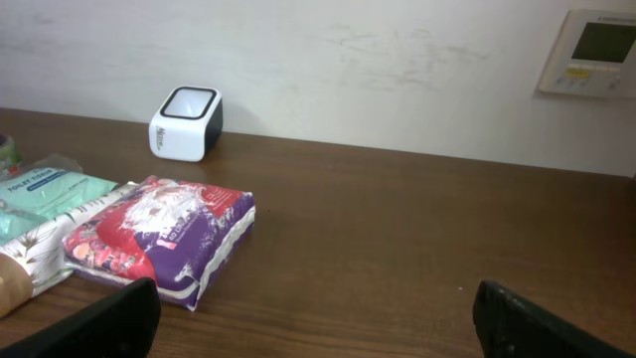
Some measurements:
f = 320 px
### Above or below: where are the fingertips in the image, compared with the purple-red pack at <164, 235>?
below

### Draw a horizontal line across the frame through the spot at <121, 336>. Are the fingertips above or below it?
above

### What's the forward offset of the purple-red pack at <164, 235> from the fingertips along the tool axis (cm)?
15.7 cm

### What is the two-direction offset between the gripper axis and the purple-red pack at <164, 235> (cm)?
13.0 cm left, then 8.8 cm down

